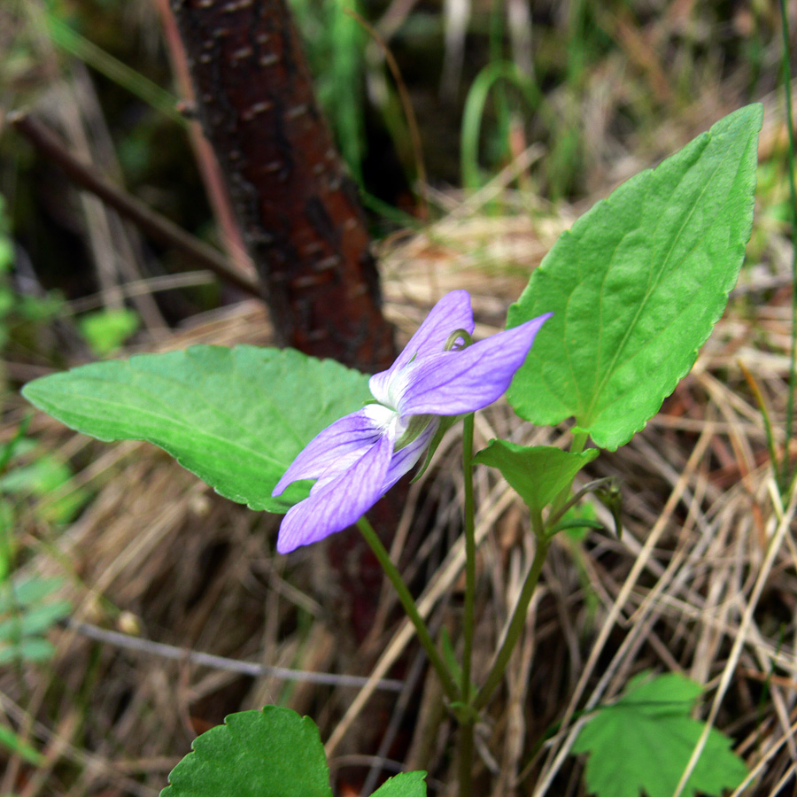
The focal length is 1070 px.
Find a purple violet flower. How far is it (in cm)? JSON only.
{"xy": [399, 418], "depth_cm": 9.2}
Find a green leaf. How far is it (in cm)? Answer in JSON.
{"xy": [211, 410], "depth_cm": 11.5}
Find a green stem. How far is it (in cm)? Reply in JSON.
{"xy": [468, 559], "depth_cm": 10.1}
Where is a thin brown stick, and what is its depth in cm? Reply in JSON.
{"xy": [223, 661], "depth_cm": 15.0}
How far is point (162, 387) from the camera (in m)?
0.11
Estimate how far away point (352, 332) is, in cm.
14.0
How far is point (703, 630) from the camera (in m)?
0.13
